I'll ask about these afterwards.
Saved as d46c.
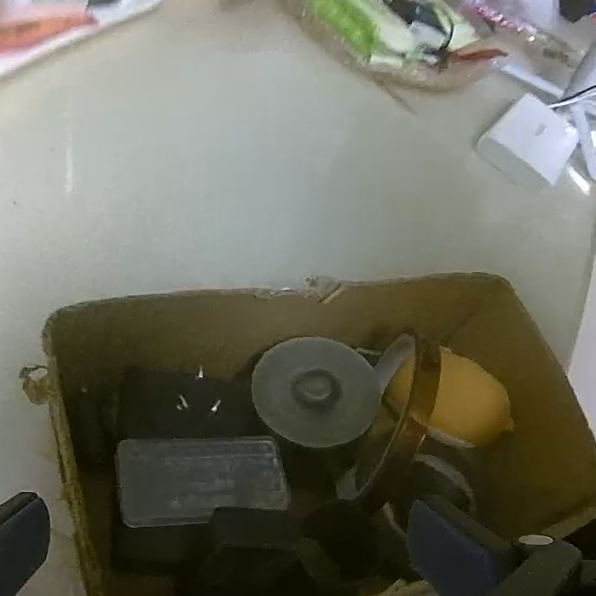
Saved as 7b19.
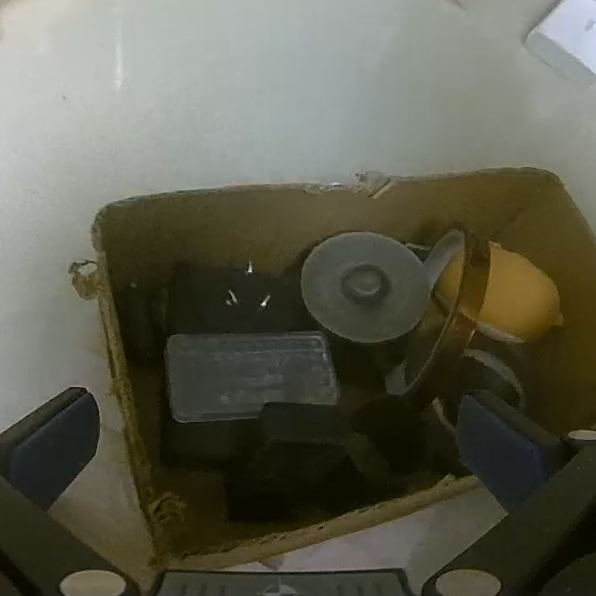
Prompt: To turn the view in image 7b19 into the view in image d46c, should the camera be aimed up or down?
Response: up

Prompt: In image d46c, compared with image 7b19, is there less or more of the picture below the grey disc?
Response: less

